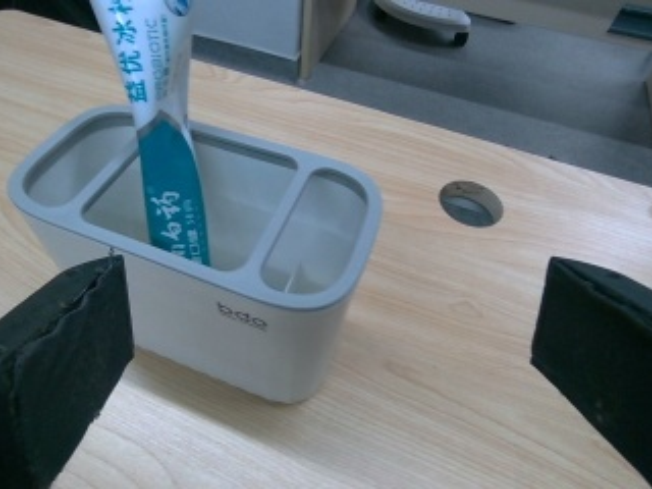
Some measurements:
[INFO] the point at (290, 33) vs the point at (614, 416) closest: The point at (614, 416).
[INFO] 3D dist the point at (441, 102) to the holder near (198, 296): 147 centimetres.
[INFO] depth reading for the holder near (198, 296): 16 centimetres.
[INFO] the point at (441, 102) camera distance: 148 centimetres.
[INFO] the point at (642, 147) depth (from camera): 144 centimetres.
[INFO] camera depth of the point at (540, 80): 163 centimetres.
[INFO] the point at (322, 396) camera depth: 25 centimetres.
[INFO] the point at (62, 441) z-depth: 6 centimetres.
